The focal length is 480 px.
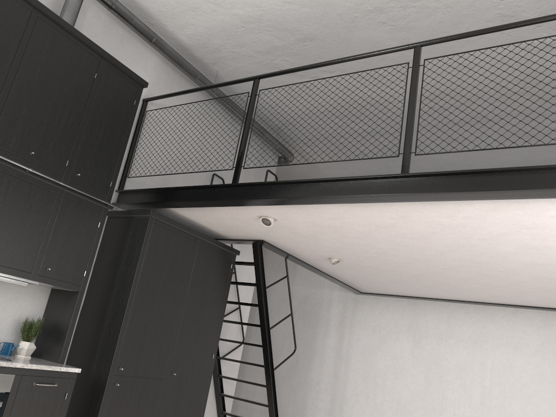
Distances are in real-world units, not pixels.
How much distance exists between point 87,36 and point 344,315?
529cm

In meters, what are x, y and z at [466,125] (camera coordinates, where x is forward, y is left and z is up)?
(6.02, -2.35, 1.09)

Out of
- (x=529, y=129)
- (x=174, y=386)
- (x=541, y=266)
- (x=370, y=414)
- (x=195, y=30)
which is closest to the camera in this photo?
(x=541, y=266)

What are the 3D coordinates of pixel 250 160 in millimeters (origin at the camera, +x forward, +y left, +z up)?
(6743, 392, 724)

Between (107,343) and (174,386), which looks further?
(174,386)

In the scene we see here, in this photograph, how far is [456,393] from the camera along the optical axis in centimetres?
637

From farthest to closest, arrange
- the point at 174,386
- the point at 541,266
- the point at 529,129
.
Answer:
the point at 529,129 > the point at 174,386 > the point at 541,266

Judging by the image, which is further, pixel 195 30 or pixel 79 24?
pixel 195 30

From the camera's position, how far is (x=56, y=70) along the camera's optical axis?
12.7ft

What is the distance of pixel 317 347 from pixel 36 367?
4.90 meters

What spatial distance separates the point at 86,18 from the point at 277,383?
5.89m

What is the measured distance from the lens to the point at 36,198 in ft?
12.2

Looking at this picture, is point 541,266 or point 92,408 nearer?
point 92,408

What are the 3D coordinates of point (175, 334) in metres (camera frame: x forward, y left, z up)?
(4.66, 0.99, -1.18)

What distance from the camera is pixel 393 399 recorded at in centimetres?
676

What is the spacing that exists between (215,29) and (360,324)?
4727 millimetres

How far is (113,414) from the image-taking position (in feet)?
13.3

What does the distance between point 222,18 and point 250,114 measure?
133 cm

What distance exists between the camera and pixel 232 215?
444cm

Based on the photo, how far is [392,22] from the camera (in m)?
4.51

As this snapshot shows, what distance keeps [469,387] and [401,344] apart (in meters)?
1.04

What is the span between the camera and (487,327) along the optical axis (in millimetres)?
6444

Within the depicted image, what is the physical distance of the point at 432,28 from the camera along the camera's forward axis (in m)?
4.50
